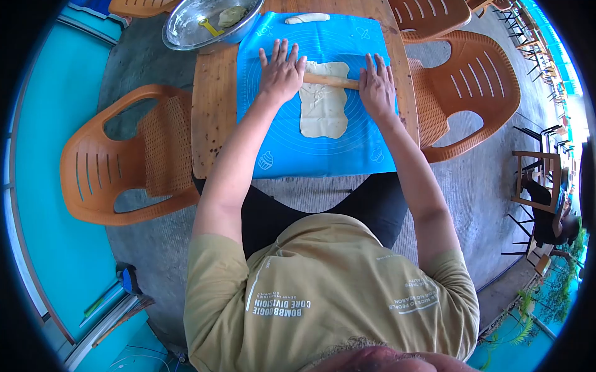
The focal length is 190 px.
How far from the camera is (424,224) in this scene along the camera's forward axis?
317 millimetres

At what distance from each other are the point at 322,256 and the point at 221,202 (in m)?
0.19

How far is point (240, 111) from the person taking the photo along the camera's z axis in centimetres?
41.7

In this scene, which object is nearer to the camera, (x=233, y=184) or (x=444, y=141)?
(x=233, y=184)

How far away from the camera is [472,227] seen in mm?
1122

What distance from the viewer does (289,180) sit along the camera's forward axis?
3.483ft

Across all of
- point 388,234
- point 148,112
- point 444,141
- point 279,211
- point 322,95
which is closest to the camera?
point 322,95

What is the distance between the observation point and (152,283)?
1300mm

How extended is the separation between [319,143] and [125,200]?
1451 millimetres

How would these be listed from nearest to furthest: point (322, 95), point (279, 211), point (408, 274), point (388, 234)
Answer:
point (408, 274)
point (322, 95)
point (388, 234)
point (279, 211)

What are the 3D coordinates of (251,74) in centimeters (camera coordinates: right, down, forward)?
(-11.4, -27.2, 40.2)

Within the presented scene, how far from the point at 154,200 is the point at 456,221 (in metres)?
2.23

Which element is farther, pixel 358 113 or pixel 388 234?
pixel 388 234

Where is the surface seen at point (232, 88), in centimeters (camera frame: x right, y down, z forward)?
(-16.1, -23.7, 40.7)

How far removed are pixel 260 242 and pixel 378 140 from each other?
0.45 meters

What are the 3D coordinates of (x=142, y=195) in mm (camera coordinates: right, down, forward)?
(-1114, 66, 1046)

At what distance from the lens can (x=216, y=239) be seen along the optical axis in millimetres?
268

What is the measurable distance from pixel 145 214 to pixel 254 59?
700mm

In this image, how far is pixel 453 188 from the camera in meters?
1.07

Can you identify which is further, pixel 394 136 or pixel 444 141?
pixel 444 141

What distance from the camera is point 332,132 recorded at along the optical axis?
1.391 ft

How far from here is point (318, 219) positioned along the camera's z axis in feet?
1.37

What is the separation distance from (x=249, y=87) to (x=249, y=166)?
0.674 feet
